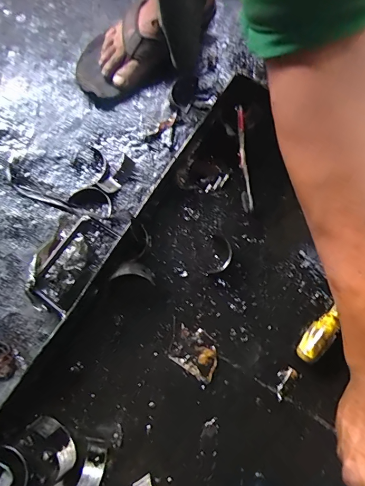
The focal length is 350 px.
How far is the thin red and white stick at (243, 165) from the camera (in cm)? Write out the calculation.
Edges: (237, 106), (248, 213)
Physical size ≈ 16.1 cm
Size in the image = √((248 − 237)² + (213 − 106)²) = 108 px
Distance = focal length × physical size / size in the image = 350 × 16.1 / 108 = 52.2 cm
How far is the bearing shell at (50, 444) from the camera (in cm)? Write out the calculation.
Edges: (41, 416), (59, 481)
Physical size ≈ 8.4 cm
Size in the image = √((59 − 41)² + (481 − 416)²) = 67 px
Distance = focal length × physical size / size in the image = 350 × 8.4 / 67 = 43.9 cm
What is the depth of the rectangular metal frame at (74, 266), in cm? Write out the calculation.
Edges: (100, 221), (43, 303)
Physical size ≈ 13.4 cm
Size in the image = √((100 − 43)² + (303 − 221)²) = 100 px
Distance = focal length × physical size / size in the image = 350 × 13.4 / 100 = 46.9 cm
